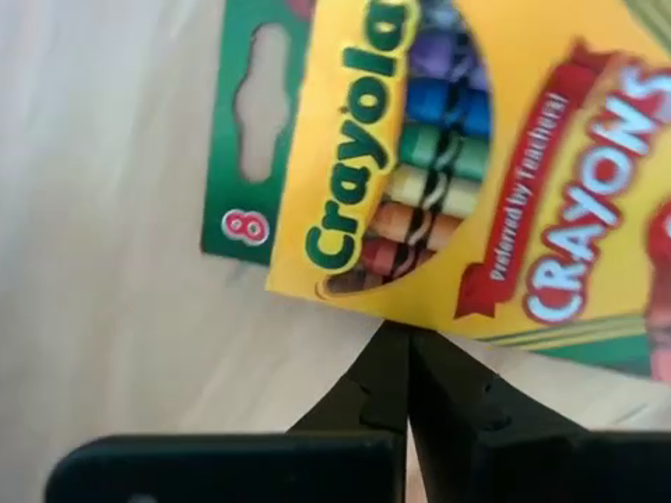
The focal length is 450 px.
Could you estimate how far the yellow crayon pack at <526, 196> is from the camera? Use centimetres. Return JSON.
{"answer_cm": 8.6}
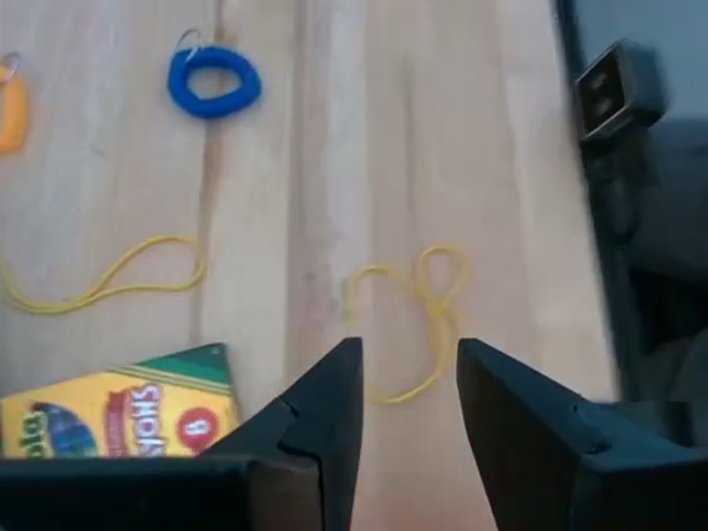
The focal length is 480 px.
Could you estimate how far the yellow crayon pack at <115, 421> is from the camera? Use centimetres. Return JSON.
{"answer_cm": 20.7}
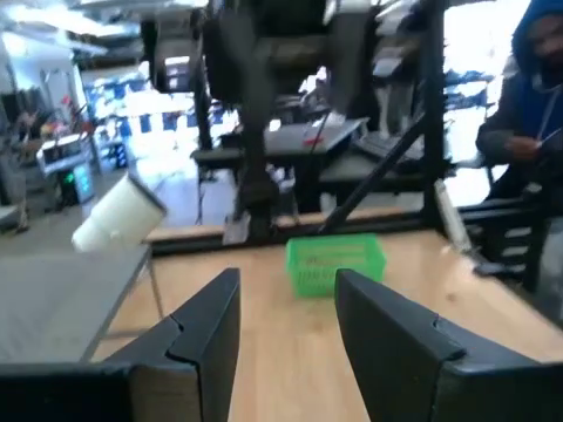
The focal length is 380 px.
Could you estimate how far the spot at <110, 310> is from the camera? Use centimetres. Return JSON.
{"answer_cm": 34.7}
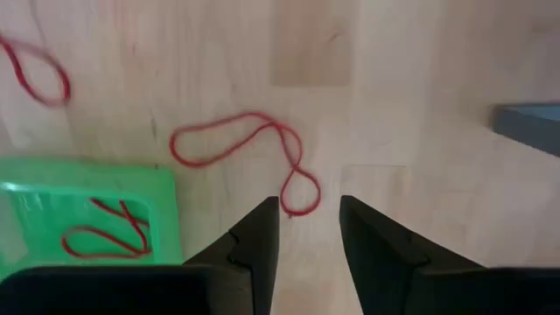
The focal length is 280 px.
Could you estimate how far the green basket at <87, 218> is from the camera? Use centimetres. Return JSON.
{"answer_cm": 21.8}
